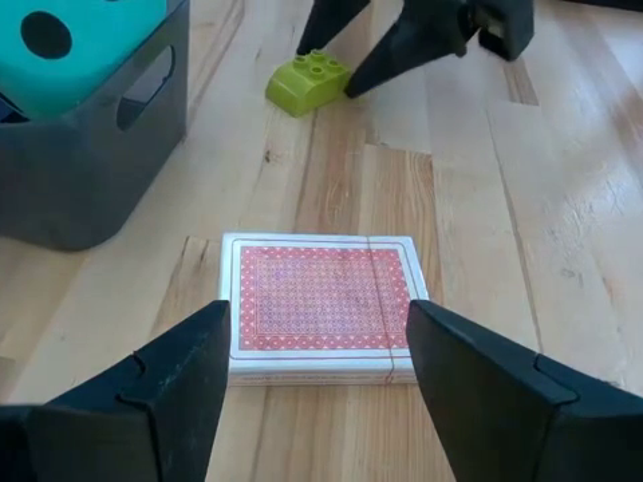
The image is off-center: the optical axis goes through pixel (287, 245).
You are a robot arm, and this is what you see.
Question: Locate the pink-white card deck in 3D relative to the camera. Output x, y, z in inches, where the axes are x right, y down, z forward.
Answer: (0.6, 0.8, 7.4)

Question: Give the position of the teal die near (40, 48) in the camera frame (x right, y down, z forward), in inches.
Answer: (-3.6, -2.8, 6.2)

